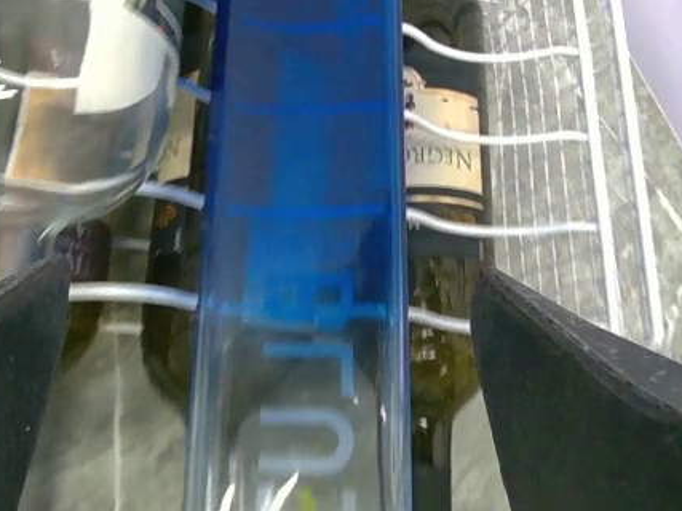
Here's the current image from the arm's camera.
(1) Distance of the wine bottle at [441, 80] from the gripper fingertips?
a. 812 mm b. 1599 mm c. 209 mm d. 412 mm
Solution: c
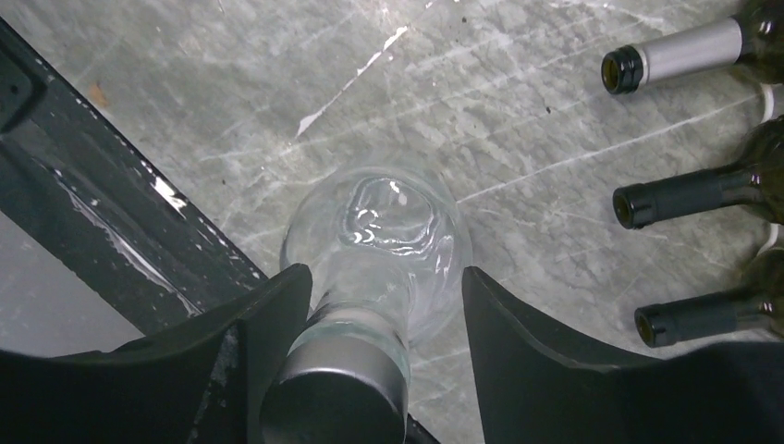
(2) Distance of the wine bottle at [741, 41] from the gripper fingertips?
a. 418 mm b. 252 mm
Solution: b
